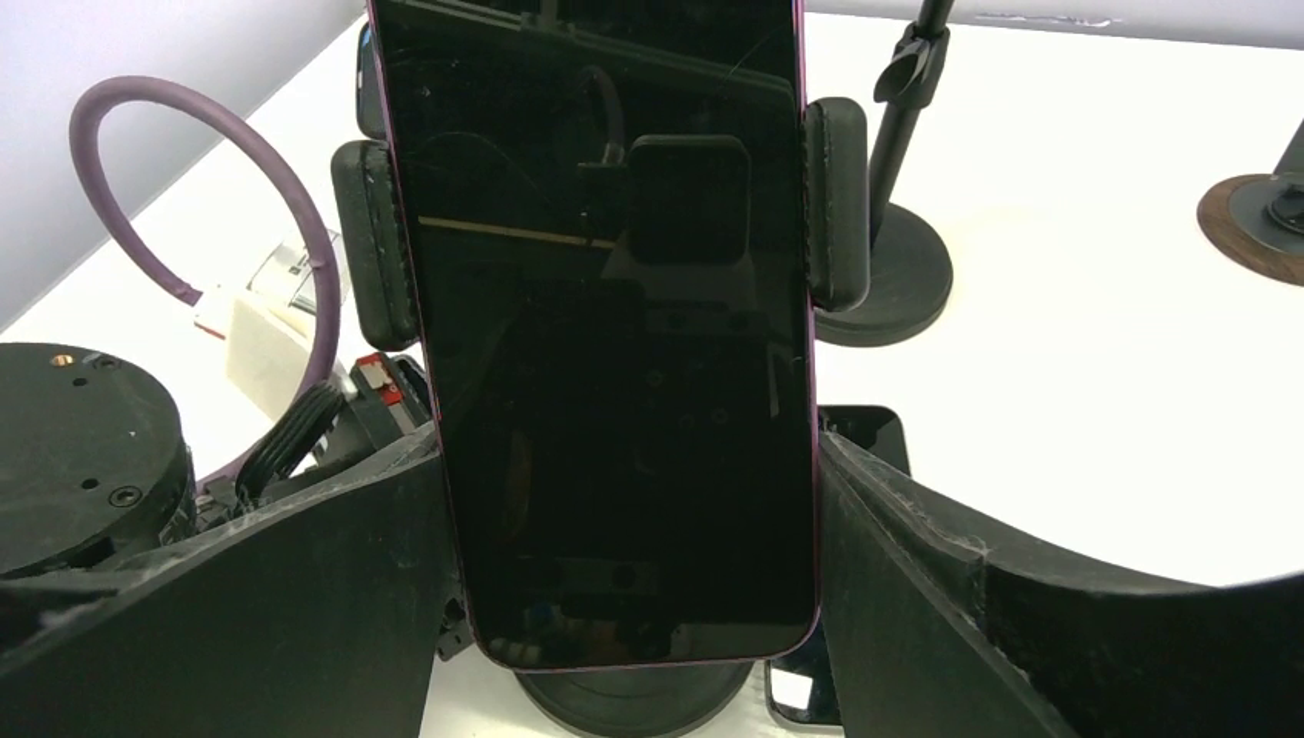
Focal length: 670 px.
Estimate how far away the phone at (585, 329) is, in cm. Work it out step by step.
True span: about 6.7 cm
Edges: (422, 337), (809, 320)
Apparent span = sqrt((809 - 422)^2 + (337 - 320)^2) = 387 px
Distance = focal length * true span / apparent span = 670 * 6.7 / 387 = 11.6 cm
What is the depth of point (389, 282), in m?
0.112
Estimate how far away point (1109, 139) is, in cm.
45.5
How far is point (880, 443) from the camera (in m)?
0.321
